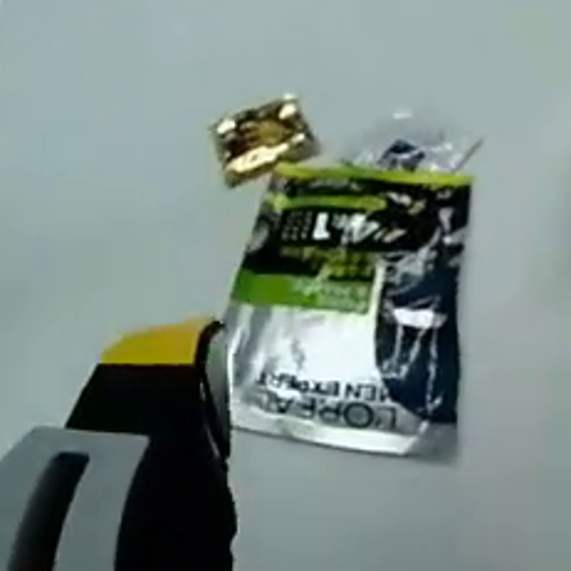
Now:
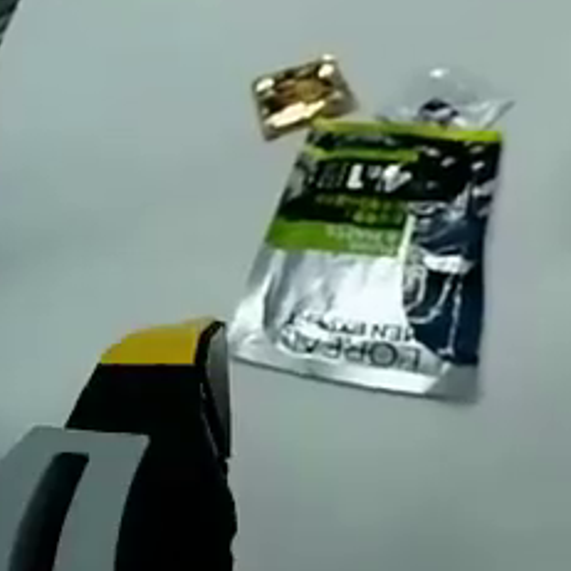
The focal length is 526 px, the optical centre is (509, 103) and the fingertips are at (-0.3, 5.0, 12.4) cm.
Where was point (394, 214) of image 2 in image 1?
[362, 266]
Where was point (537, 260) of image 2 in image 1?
[513, 309]
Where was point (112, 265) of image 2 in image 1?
[79, 320]
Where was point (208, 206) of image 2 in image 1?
[172, 259]
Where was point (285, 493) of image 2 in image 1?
[270, 549]
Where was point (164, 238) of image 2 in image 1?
[129, 292]
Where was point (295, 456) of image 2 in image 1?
[276, 515]
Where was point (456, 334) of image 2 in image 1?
[432, 391]
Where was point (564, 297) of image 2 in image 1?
[542, 348]
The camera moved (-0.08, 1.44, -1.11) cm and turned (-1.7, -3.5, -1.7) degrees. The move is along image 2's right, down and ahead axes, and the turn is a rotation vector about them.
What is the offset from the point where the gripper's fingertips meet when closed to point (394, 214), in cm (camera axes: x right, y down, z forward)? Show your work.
Same point in image 1: (362, 266)
Lens distortion: too large to triangulate
Depth by eye ≈ 26.0 cm
Right of the camera ≈ -5.9 cm
Down from the camera ≈ 5.7 cm
From the fingertips = (right, down, depth) - fingertips = (-5.9, 5.7, 26.0) - (-0.3, 5.0, 12.4) = (-5.6, 0.7, 13.6) cm
Would closing now pinch that exact spot? no
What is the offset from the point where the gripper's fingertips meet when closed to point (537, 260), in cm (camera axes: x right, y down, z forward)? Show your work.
Same point in image 1: (513, 309)
Lens distortion: too large to triangulate
Depth by eye ≈ 24.7 cm
Right of the camera ≈ 1.4 cm
Down from the camera ≈ 7.6 cm
From the fingertips = (right, down, depth) - fingertips = (1.4, 7.6, 24.7) - (-0.3, 5.0, 12.4) = (1.7, 2.6, 12.3) cm
Would closing now pinch that exact spot? no
